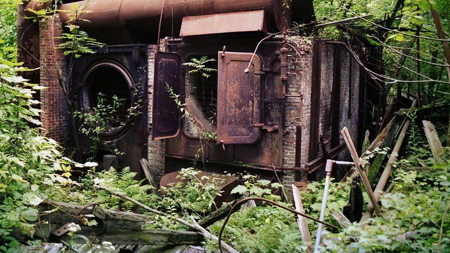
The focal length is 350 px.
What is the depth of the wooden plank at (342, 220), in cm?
403.3
